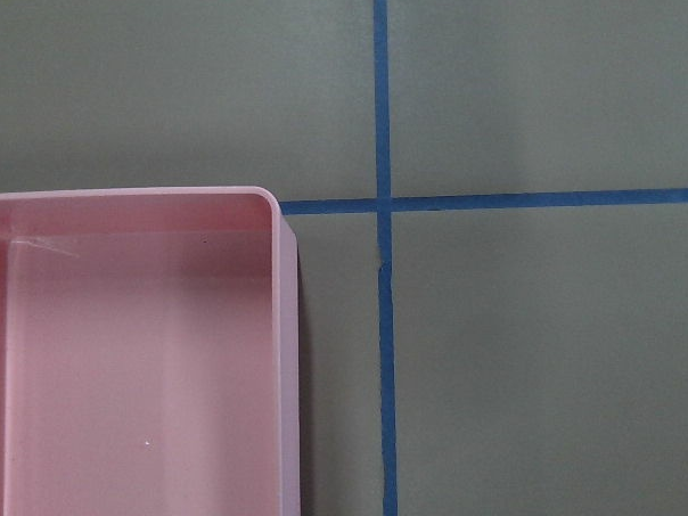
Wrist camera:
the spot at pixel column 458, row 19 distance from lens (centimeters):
39.2
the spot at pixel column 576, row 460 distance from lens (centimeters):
36.4
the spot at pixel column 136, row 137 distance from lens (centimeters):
40.6
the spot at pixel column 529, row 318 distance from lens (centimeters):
37.3
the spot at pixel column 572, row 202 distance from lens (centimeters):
37.7
